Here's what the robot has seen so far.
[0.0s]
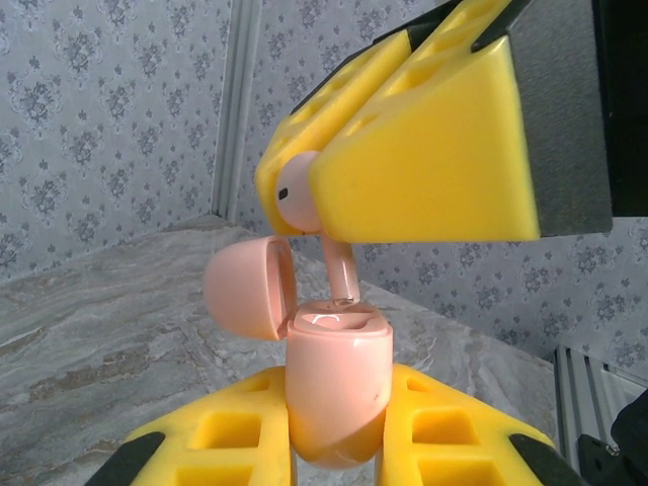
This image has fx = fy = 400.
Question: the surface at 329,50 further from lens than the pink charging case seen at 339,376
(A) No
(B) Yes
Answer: (B) Yes

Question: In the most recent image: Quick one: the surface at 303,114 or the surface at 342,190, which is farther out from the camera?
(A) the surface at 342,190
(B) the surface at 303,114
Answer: (B) the surface at 303,114

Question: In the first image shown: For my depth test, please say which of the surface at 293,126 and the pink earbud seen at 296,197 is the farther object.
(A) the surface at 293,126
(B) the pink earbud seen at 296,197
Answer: (A) the surface at 293,126

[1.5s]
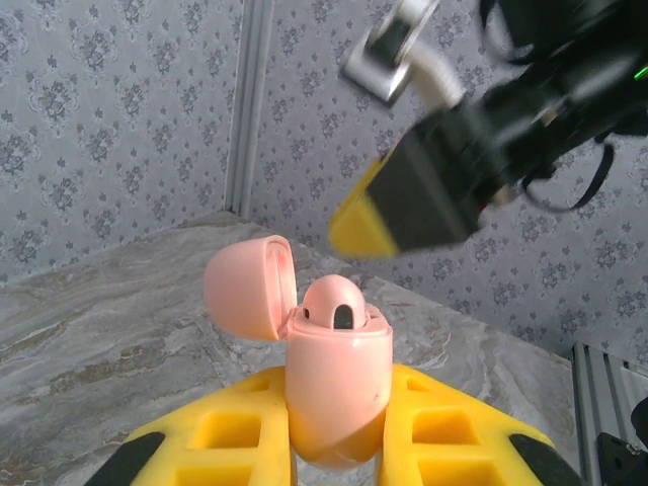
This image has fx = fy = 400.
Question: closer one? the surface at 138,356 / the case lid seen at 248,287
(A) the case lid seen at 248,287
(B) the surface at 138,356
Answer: (A) the case lid seen at 248,287

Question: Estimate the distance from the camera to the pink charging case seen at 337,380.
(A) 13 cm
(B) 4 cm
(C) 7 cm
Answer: (C) 7 cm

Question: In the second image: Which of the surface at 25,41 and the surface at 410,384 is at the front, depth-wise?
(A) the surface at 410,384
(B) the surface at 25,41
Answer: (A) the surface at 410,384

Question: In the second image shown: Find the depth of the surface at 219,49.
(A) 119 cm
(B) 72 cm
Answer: (B) 72 cm

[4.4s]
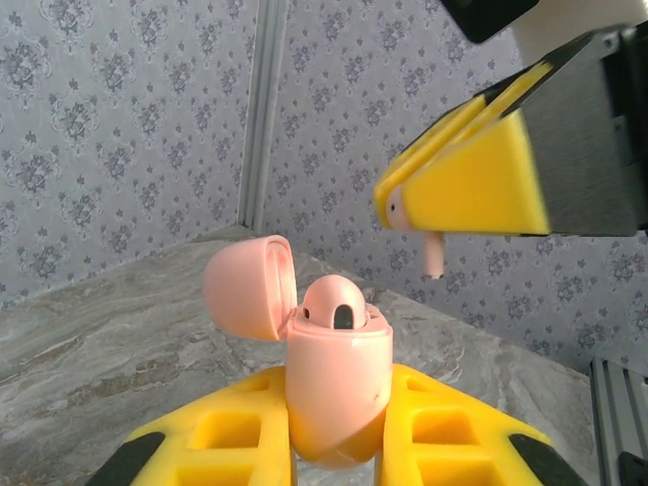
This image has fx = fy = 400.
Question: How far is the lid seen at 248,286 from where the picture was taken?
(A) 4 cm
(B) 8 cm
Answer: (B) 8 cm

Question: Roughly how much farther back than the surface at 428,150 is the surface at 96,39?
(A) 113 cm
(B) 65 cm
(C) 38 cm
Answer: (C) 38 cm

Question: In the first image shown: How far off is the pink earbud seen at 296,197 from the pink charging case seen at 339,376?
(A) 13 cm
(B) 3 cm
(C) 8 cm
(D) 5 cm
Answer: (B) 3 cm

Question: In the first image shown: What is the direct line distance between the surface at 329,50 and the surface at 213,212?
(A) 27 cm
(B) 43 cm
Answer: (B) 43 cm

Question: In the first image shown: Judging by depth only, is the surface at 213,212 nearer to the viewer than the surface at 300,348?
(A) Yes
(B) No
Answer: (B) No

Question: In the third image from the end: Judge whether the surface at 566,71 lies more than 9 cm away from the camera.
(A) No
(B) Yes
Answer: (A) No

